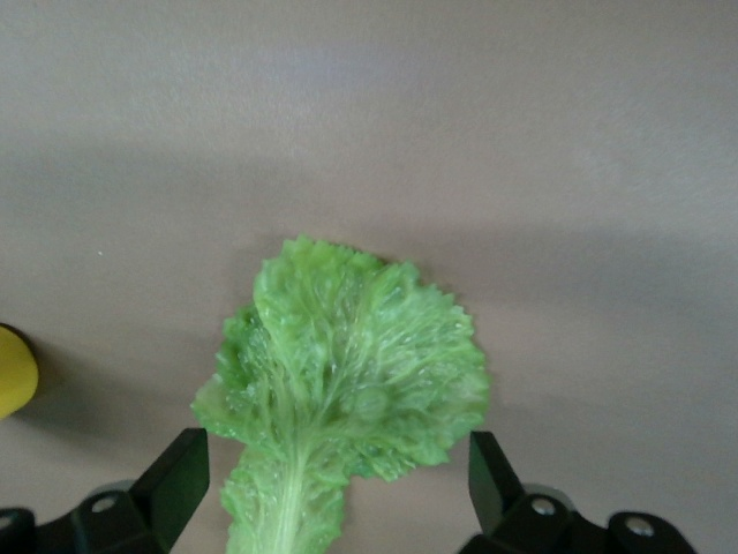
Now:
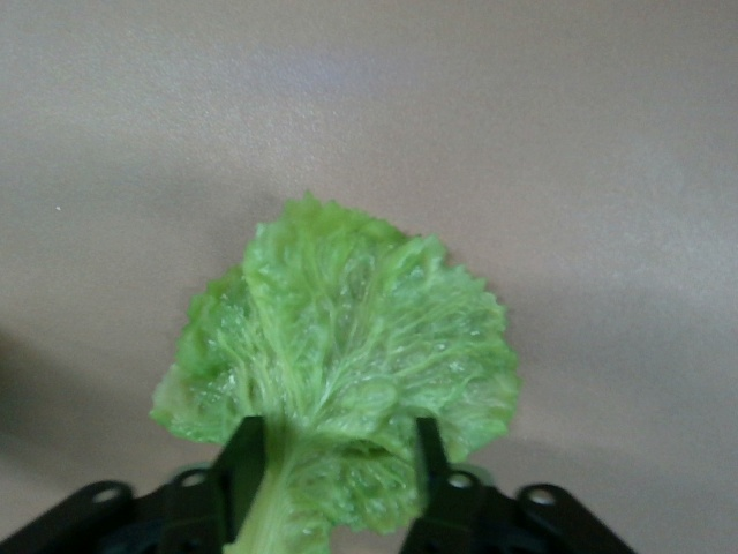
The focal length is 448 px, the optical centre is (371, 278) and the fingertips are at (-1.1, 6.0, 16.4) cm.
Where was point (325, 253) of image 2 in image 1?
[320, 283]
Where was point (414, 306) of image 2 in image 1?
[397, 321]
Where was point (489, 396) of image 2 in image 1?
[466, 393]
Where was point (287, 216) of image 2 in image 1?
[285, 253]
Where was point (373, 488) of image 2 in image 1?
[376, 451]
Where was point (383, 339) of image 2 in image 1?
[373, 352]
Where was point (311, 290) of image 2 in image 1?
[310, 313]
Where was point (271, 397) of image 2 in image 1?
[285, 405]
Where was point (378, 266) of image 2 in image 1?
[365, 291]
